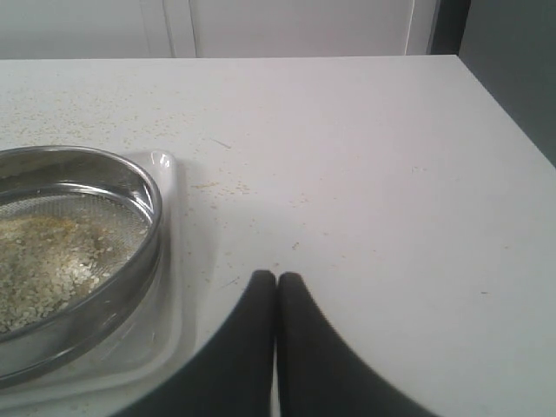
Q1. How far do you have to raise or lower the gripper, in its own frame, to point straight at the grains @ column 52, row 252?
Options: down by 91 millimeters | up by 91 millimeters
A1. down by 91 millimeters

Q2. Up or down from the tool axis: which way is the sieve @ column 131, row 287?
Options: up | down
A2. down

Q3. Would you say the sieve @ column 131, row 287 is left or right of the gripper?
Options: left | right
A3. left

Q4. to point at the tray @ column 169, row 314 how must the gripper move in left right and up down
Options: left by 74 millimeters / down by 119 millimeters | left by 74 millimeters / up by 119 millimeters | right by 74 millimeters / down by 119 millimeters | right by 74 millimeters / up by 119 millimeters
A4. left by 74 millimeters / down by 119 millimeters

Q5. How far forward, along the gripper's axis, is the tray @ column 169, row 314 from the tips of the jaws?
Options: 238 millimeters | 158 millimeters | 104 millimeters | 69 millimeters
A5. 158 millimeters

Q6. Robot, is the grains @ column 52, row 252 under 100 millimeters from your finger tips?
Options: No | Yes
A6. No

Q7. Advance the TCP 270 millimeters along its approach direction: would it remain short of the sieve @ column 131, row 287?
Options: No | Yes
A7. No

